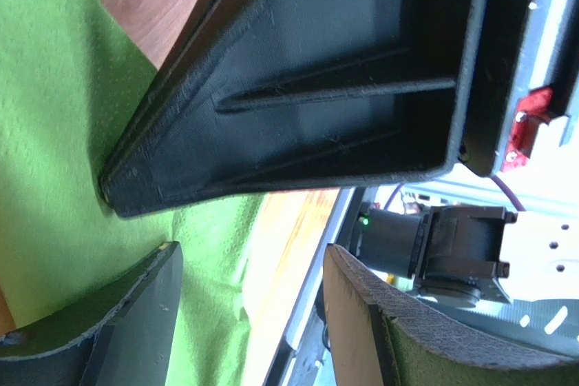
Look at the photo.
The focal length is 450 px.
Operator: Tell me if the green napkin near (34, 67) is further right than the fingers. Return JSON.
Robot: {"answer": false}
